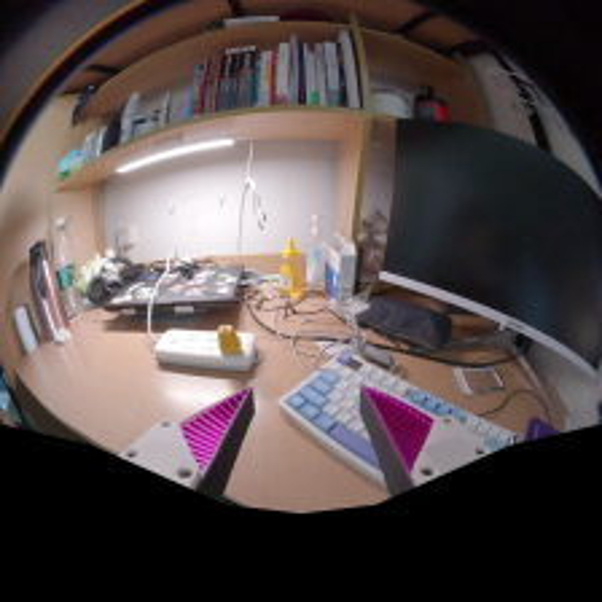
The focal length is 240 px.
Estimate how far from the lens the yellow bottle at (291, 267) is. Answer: 57.3cm
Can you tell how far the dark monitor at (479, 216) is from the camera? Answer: 29.7cm
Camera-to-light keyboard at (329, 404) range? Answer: 26.0cm
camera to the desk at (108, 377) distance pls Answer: 29.1cm
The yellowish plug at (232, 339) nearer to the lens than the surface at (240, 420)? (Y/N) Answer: N
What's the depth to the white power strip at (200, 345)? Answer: 36.1cm
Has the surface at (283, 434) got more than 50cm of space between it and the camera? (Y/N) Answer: N
